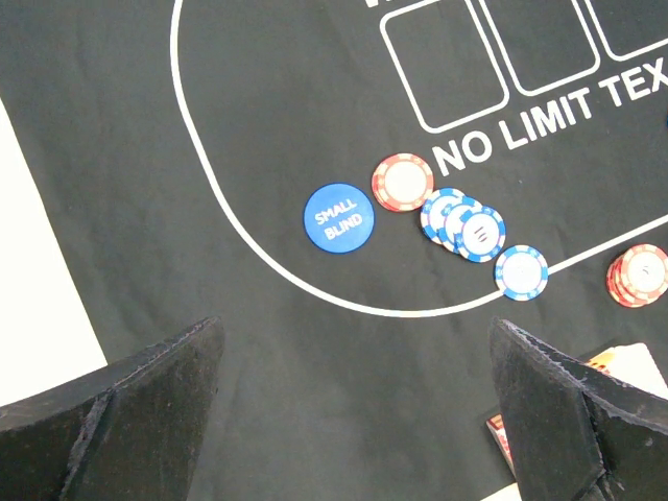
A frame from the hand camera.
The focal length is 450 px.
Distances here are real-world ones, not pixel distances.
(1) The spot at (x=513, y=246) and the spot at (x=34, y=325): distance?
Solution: 330 mm
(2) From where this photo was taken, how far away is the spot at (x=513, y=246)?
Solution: 312 mm
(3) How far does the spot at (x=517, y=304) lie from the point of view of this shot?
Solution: 313 mm
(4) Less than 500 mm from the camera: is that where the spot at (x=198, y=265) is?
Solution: Yes
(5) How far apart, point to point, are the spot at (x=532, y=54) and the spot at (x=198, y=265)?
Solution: 287 mm
